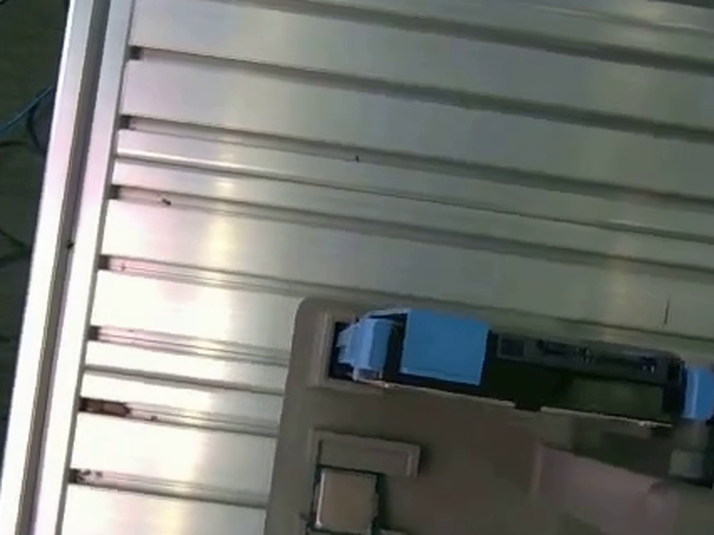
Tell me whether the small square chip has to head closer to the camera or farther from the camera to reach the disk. closer
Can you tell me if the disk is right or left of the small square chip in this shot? right
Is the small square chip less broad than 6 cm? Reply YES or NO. YES
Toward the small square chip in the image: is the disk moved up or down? down
